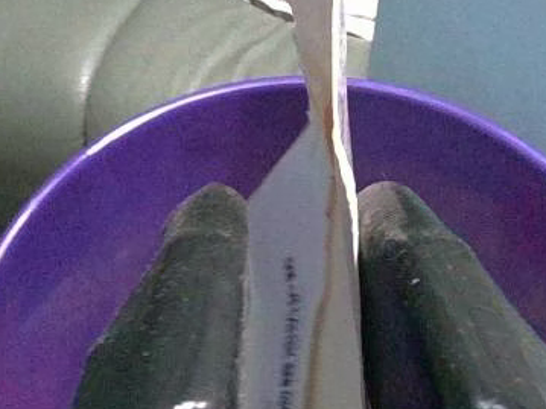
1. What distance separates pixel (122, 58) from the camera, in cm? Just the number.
57.8
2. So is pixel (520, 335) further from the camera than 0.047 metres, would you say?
Yes.
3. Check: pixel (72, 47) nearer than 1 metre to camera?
Yes.
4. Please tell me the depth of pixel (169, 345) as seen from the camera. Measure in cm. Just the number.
6.2
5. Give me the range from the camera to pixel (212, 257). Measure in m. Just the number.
0.073
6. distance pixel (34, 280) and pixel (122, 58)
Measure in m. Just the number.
0.338
